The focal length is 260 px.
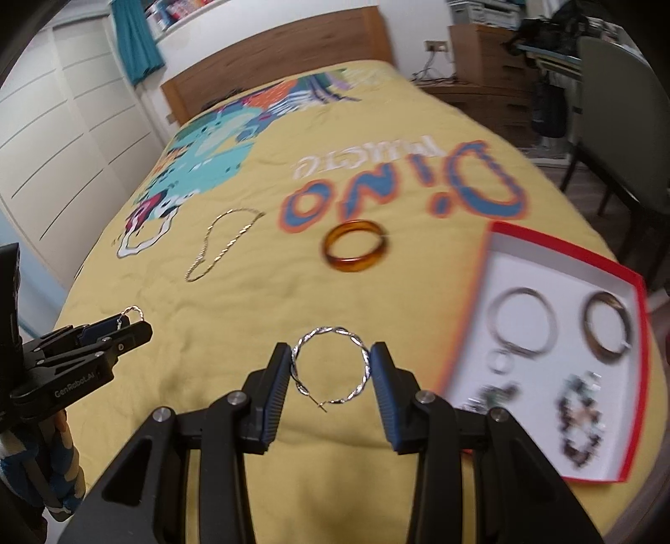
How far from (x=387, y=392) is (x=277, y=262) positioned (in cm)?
24.1

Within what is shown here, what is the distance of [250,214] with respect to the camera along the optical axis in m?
0.385

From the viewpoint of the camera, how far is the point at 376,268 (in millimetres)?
261

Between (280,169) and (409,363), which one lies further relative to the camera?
(280,169)

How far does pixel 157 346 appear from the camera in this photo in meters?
0.272

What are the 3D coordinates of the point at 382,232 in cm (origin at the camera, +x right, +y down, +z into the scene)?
(5.8, -5.6, 28.4)

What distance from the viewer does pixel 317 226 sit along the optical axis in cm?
32.4

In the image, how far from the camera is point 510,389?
15.2 centimetres

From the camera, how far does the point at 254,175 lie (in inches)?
19.14

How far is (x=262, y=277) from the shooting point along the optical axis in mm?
291

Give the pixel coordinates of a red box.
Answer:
(586, 260)

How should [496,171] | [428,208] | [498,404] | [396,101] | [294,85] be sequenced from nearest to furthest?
[498,404] → [428,208] → [496,171] → [396,101] → [294,85]

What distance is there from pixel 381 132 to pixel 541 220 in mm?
390

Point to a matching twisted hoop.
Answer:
[331,366]

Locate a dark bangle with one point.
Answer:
(607, 331)

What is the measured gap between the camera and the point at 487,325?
0.632 ft

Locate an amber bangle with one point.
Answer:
(355, 251)

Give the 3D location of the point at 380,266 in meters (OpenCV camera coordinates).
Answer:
(0.050, -0.016, 0.261)

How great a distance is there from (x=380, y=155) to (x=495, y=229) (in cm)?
26.9

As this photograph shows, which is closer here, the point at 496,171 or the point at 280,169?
the point at 496,171

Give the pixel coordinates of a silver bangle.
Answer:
(524, 322)

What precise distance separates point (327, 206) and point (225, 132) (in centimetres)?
91.5
